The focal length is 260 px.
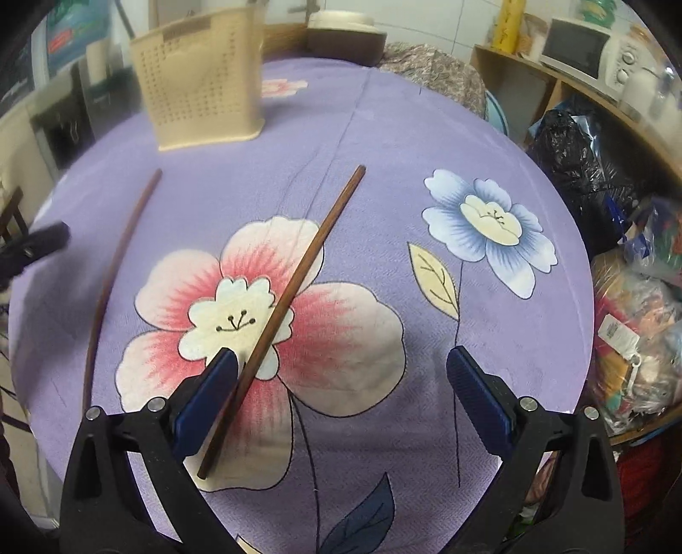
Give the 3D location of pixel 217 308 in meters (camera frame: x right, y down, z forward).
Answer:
(-0.071, 0.019, 0.137)

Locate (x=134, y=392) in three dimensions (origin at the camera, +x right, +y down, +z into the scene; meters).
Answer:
(-0.115, 0.065, 0.100)

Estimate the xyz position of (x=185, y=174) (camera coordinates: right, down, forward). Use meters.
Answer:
(-0.153, -0.098, 0.209)

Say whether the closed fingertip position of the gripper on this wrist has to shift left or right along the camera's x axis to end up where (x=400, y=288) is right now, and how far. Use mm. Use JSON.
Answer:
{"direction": "right", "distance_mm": 34}

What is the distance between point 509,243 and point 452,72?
74.0cm

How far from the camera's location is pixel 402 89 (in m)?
0.407

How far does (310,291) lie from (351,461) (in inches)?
3.69

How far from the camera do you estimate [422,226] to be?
0.617 ft

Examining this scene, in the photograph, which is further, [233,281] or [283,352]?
[233,281]

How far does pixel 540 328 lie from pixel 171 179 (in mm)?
339

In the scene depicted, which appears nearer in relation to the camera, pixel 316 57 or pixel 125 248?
pixel 125 248

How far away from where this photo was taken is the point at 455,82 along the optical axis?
598 mm

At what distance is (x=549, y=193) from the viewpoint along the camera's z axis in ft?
0.837

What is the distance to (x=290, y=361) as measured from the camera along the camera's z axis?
0.408 feet

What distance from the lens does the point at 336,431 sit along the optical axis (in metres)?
0.106

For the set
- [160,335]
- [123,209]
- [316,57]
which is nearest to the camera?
[160,335]

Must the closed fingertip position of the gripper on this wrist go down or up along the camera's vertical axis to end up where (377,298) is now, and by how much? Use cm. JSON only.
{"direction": "up", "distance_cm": 2.3}

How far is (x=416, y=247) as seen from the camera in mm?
175

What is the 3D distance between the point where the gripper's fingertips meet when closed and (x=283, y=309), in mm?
39

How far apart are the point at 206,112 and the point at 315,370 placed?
27.1 centimetres

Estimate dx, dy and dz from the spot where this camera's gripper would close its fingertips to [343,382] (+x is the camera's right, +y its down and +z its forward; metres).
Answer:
(0.000, 0.016, -0.009)

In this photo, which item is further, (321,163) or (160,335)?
(321,163)

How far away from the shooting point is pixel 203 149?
0.237m

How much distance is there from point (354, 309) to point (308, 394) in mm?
53

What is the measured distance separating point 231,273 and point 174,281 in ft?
0.134

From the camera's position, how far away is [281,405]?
0.111 m

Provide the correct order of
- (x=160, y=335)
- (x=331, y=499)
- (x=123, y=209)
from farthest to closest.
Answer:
(x=123, y=209), (x=160, y=335), (x=331, y=499)
